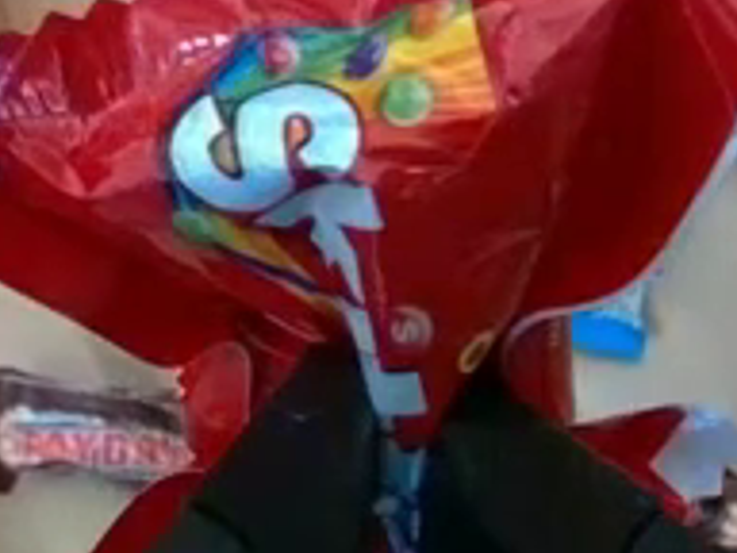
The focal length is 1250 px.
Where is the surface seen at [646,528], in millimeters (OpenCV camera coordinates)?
(16, 14, 75)

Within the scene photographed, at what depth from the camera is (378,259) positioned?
0.289 feet

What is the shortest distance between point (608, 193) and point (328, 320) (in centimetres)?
2.4

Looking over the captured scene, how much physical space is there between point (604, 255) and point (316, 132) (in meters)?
0.024

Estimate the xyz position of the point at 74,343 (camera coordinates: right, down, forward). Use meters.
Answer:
(-0.101, 0.023, 0.423)

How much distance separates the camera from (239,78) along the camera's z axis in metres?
0.090

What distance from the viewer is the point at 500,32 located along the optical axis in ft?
0.285

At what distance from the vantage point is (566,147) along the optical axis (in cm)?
8.7

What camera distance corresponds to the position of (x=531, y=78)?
85mm

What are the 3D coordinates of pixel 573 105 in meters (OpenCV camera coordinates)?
(0.014, -0.012, 0.086)

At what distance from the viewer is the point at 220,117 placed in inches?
3.54

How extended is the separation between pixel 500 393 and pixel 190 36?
0.118 ft

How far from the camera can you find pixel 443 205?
87 mm

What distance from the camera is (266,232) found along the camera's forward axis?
92mm

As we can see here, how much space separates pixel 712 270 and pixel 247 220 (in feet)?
1.220

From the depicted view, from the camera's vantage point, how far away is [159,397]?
41.0 centimetres
